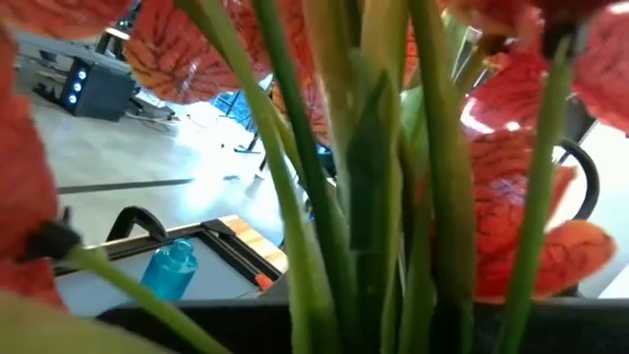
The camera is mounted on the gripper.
the depth at the spot at pixel (83,168)?
1) 4.51 meters
2) 2.25 meters
3) 1.12 meters
-> 2
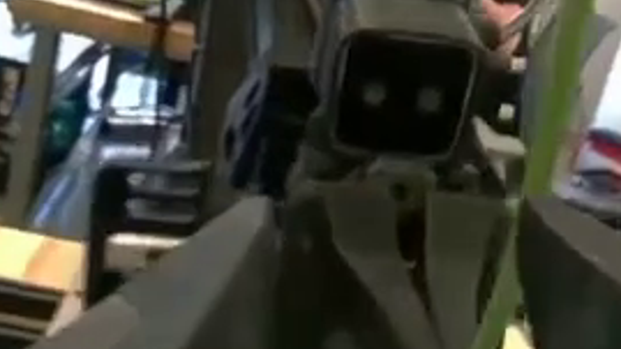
the depth at the spot at pixel (421,239)?
1) 0.22 meters
2) 0.50 meters
3) 0.75 meters
4) 0.33 meters
-> 1
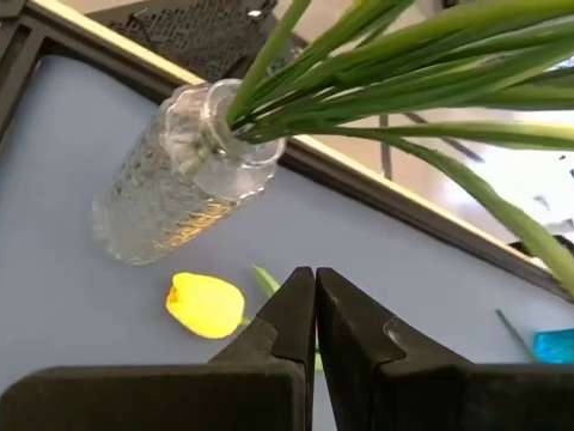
the depth at the spot at pixel (468,91)?
1) 0.09 meters
2) 0.05 meters
-> 1
